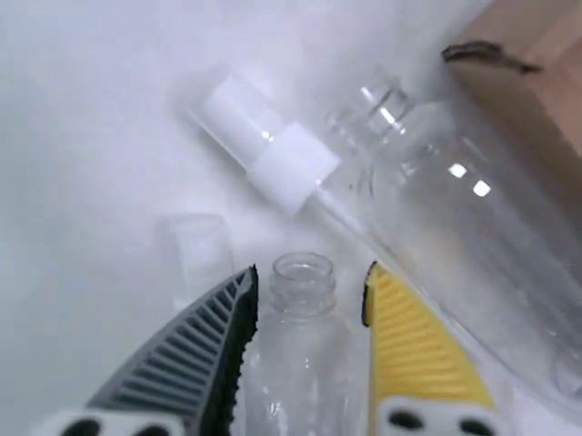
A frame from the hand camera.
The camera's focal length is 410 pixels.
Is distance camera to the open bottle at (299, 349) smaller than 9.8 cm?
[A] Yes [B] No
[B]
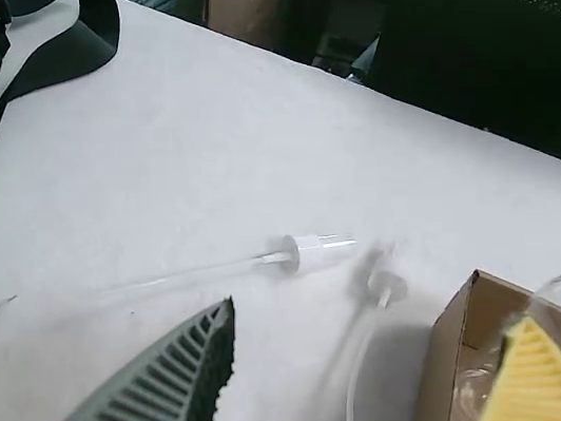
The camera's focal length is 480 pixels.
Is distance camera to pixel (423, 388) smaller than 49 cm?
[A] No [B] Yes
[B]
